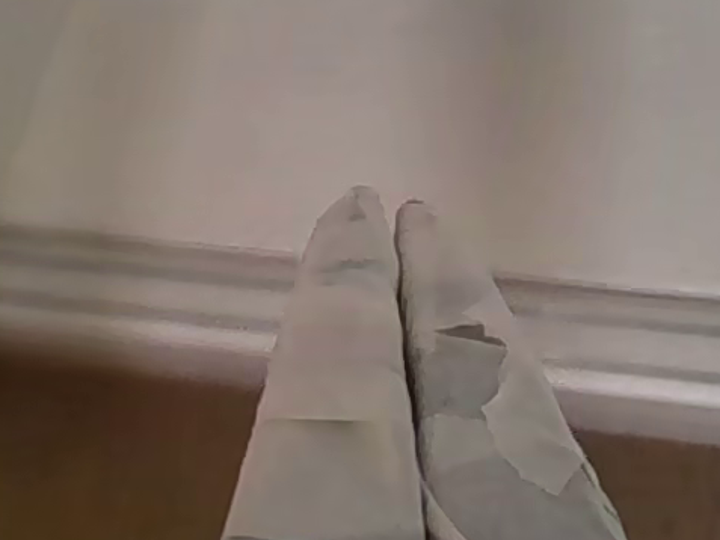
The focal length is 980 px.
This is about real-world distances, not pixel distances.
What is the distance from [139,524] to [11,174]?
357mm

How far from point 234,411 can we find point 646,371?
35.9cm

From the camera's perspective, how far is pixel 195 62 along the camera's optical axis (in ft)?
3.16

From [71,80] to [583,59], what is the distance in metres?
0.50

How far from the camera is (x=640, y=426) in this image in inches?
32.56

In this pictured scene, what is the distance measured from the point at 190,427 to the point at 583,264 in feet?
1.24

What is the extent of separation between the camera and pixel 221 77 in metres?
0.95

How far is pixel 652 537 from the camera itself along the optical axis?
805 millimetres

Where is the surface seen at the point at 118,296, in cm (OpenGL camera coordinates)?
(-22.0, -2.3, -86.4)

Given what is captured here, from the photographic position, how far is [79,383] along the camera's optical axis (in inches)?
35.70

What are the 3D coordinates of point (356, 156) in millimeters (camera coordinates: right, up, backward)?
(-5, 106, -900)

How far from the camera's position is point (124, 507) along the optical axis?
849 mm

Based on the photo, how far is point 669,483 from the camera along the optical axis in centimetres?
82.4

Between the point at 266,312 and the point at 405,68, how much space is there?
278mm

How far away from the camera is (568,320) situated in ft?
2.68

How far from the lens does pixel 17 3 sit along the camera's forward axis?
898mm

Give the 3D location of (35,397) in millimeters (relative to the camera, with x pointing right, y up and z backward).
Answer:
(-310, -121, -904)
